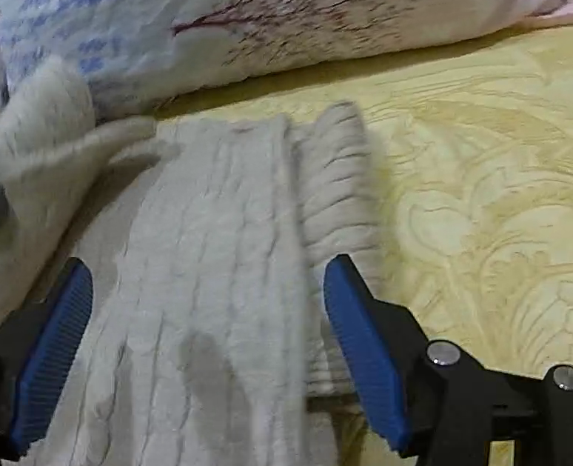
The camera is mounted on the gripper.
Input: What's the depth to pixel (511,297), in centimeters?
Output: 16.1
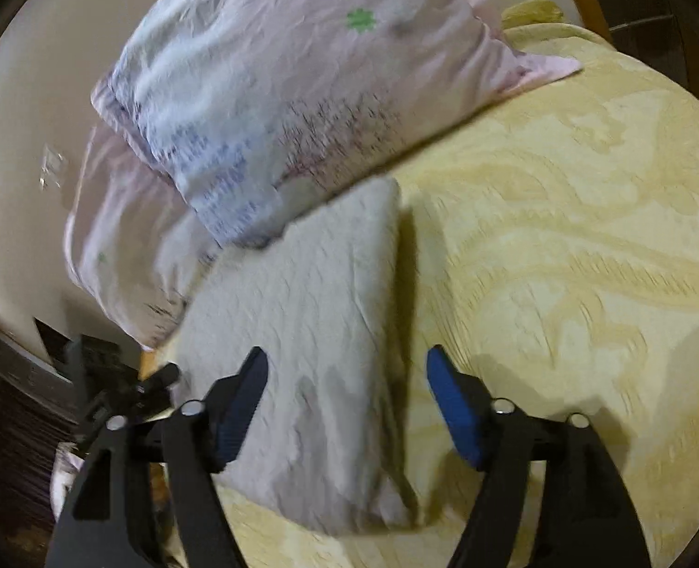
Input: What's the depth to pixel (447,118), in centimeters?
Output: 20.8
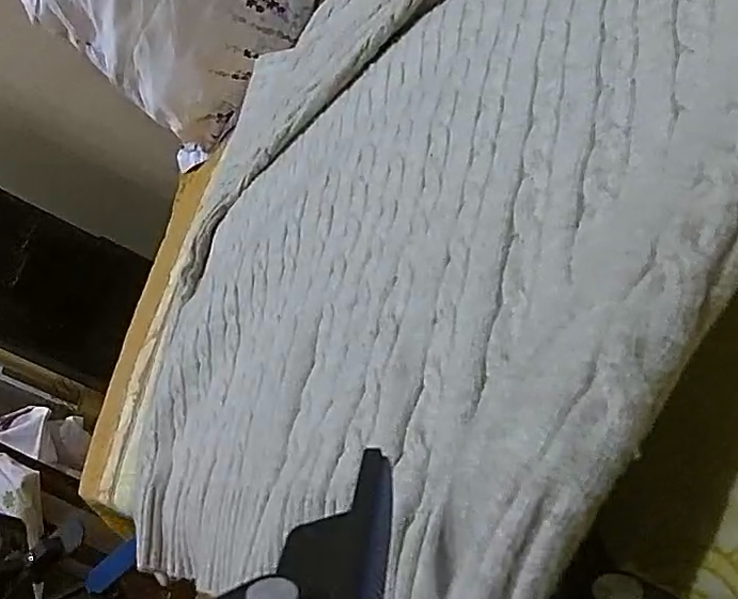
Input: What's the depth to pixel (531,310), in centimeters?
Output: 13.5
